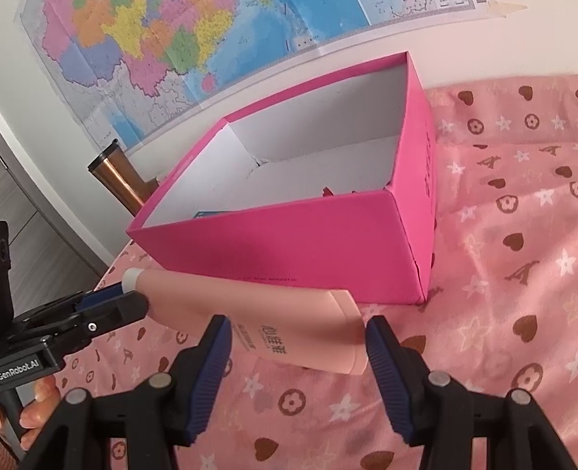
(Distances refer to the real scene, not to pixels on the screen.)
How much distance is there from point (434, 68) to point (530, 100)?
0.413 feet

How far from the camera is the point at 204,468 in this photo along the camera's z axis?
0.553ft

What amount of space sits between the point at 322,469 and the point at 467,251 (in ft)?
0.61

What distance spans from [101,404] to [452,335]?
186 mm

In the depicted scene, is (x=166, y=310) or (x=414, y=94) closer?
(x=166, y=310)

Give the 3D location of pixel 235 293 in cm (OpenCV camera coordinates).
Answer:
(-2.6, 2.8, 14.0)

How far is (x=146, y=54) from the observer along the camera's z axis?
43.1cm

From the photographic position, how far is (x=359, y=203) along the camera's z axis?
0.470 ft

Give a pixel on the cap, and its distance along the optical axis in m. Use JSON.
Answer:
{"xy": [132, 278], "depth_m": 0.190}

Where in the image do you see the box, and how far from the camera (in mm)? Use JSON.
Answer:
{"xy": [308, 238], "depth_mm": 183}

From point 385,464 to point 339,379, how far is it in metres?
0.07

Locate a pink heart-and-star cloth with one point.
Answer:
(550,307)

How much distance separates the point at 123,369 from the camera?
11.71 inches

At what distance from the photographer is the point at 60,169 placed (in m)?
0.95

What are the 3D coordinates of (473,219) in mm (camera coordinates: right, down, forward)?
(152, -15, 214)

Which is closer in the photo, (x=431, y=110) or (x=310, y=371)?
(x=310, y=371)

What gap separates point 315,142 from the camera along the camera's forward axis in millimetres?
414

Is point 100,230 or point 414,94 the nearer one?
point 414,94

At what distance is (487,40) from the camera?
9.17 inches

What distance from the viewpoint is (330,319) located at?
121mm
